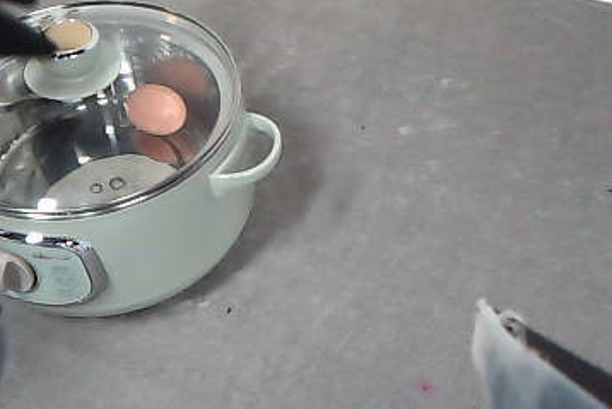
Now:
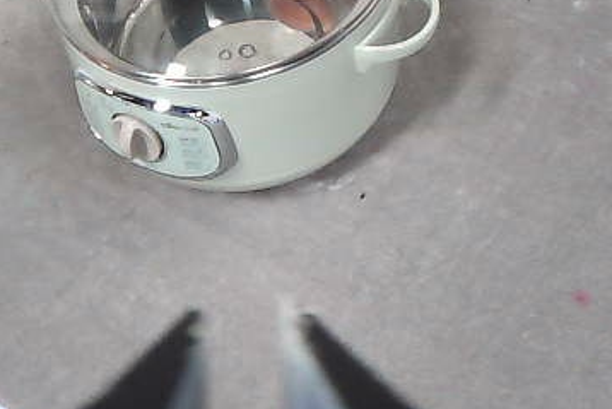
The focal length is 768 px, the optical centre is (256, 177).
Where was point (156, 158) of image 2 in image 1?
[29, 289]
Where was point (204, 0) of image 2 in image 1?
[72, 140]
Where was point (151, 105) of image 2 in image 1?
[23, 238]
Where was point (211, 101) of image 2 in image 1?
[80, 231]
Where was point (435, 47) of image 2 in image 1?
[285, 172]
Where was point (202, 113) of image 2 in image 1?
[72, 243]
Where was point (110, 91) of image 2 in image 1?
out of view
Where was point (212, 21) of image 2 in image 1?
[81, 158]
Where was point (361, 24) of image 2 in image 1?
[214, 155]
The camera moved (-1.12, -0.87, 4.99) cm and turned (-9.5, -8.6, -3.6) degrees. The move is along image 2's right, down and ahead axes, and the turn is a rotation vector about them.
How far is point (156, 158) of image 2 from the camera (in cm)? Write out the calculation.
In image 1: (29, 289)
Lens distortion: small
With the camera's turn undone = (29, 289) rotated by (9.5, 8.6, 3.6) degrees = (149, 149)
Disparity in y = 149 − 158 = -9 px, too small to triangulate
Depth ≈ 51.3 cm
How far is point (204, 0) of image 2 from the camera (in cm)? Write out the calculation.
In image 1: (72, 140)
Lens distortion: small
With the camera's turn undone = (72, 140) rotated by (9.5, 8.6, 3.6) degrees = (195, 4)
Disparity in x = 195 − 204 = -9 px, too small to triangulate
Depth ≈ 63.3 cm
